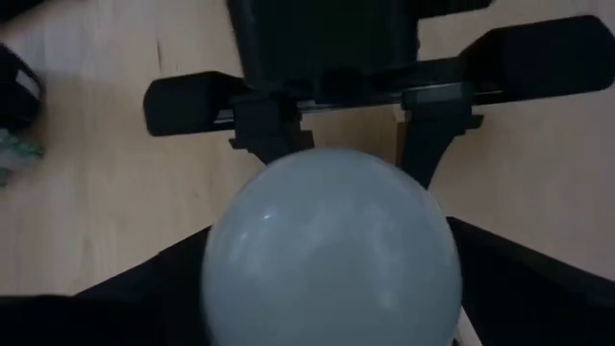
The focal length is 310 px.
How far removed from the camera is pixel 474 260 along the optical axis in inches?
3.20

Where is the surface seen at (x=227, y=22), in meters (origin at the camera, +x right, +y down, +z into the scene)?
(-0.069, -0.128, 0.258)

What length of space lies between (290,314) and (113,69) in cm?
31.1

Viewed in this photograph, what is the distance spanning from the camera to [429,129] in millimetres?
128

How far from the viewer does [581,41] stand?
10.2 cm

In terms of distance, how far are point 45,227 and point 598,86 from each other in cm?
38.6

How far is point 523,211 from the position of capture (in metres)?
0.180

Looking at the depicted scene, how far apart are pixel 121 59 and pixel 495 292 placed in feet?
1.090

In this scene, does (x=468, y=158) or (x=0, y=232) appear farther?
(x=0, y=232)

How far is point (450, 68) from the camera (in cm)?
13.0

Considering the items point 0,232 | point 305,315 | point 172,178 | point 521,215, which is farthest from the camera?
point 0,232

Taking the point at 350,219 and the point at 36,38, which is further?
the point at 36,38

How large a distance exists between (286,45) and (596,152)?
194mm

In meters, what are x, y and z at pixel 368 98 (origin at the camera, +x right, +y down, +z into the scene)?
(0.026, -0.035, 0.140)

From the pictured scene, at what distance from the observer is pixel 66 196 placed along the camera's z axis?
0.278 metres

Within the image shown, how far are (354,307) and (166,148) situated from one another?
0.237 meters

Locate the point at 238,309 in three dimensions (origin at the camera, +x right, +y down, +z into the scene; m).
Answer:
(-0.015, 0.028, 0.066)

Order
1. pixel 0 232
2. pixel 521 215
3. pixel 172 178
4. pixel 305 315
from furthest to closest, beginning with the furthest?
1. pixel 0 232
2. pixel 172 178
3. pixel 521 215
4. pixel 305 315

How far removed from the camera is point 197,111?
0.458 ft

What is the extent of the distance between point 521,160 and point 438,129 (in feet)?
0.307

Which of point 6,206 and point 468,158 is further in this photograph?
point 6,206

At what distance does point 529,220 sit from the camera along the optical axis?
0.178m

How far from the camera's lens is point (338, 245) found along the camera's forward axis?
63 mm
